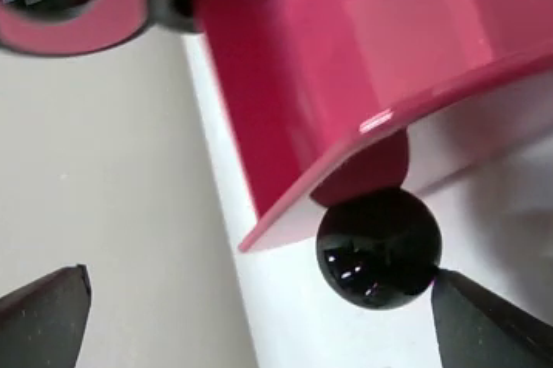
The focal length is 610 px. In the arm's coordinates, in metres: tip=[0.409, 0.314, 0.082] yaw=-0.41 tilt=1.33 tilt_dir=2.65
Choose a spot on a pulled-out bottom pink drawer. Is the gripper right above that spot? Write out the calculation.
Pulled-out bottom pink drawer: at (422, 13)
Spot straight below the gripper: (480, 242)
Gap right in the image ~ -0.037 m
Gap up in the image ~ 0.047 m
Image right, in the arm's axes = (cos(yaw), sin(yaw)) = (cos(-0.41), sin(-0.41)) = (0.917, -0.399)
Image up, in the arm's axes = (-sin(yaw), cos(yaw)) = (0.399, 0.917)
Move = gap right * image right + gap up * image up = -0.037 * (0.917, -0.399) + 0.047 * (0.399, 0.917) = (-0.015, 0.058) m
Target = tip + move = (0.409, 0.314) + (-0.015, 0.058) = (0.394, 0.372) m
Length of the move = sqrt((-0.015)**2 + 0.058**2) = 0.060 m
Lined up (within 0.02 m)? 0.060 >= 0.02, so no
